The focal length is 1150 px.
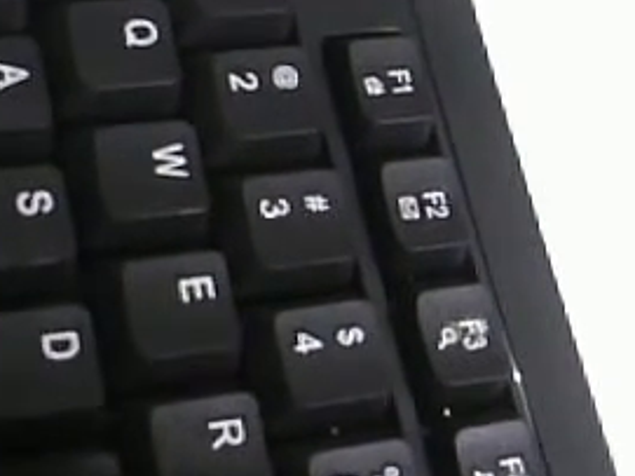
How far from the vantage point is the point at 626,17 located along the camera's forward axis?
217 millimetres

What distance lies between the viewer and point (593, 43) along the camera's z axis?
0.212m

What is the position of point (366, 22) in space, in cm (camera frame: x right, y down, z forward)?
(0.7, -3.2, 17.8)

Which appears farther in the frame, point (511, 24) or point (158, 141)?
point (511, 24)

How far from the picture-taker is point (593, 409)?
16.7 centimetres

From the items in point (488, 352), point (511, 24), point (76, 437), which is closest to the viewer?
point (76, 437)

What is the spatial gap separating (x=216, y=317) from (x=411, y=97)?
0.152ft

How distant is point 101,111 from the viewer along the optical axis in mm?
154

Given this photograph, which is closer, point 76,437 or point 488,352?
point 76,437

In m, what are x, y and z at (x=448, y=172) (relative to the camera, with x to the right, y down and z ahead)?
(0.018, -0.009, 0.169)

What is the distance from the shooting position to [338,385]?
0.151 m

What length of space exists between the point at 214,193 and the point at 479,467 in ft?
0.165

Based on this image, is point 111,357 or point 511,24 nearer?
point 111,357

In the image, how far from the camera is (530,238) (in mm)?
173

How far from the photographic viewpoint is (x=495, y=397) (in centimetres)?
16.1

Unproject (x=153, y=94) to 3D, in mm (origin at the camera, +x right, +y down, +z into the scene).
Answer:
(-22, -20, 157)

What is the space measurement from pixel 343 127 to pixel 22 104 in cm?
4.6

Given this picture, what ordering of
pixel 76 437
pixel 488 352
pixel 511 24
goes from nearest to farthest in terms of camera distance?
pixel 76 437 → pixel 488 352 → pixel 511 24

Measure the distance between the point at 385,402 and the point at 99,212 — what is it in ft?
0.148

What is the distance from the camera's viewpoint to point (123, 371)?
14.2 cm

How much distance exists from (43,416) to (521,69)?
108 mm

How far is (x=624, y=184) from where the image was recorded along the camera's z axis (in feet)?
0.669

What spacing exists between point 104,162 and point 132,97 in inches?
0.44
